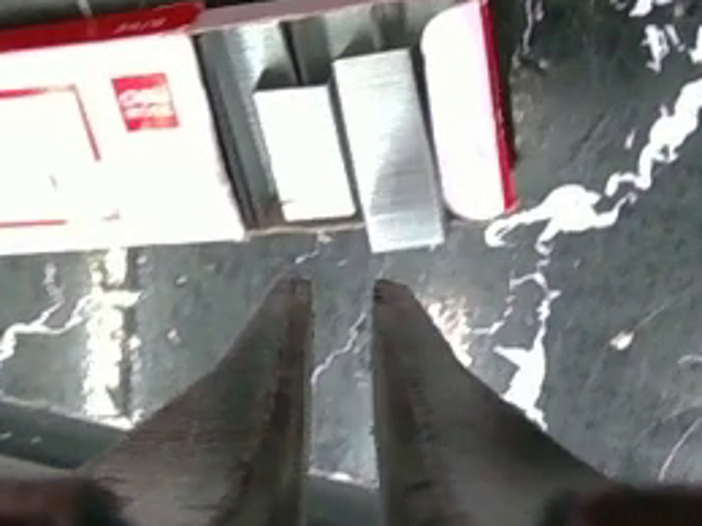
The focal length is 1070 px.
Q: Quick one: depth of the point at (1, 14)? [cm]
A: 17.6 centimeters
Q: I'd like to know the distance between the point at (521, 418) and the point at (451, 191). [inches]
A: 3.0 inches
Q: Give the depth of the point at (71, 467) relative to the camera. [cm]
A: 27.1 centimeters
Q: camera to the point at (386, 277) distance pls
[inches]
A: 7.7 inches
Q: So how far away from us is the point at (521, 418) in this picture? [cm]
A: 9.7 centimeters
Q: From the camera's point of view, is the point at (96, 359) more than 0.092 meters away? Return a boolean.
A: true
